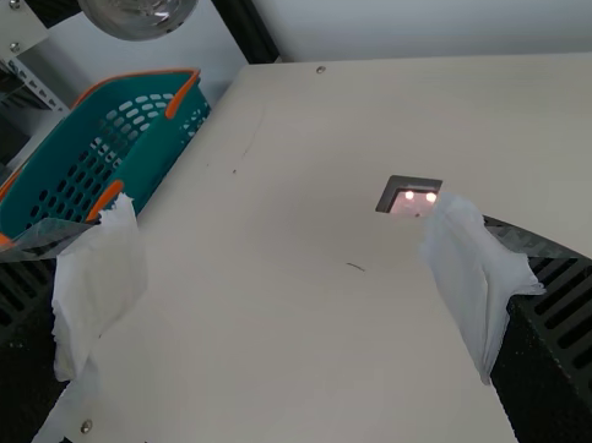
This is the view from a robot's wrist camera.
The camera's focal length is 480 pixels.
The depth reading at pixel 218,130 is 75 cm.
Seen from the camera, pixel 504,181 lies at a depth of 48 cm.
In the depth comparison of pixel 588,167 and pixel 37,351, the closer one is pixel 37,351.
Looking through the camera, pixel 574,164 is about 45 cm away.
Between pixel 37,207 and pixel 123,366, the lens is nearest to pixel 123,366.
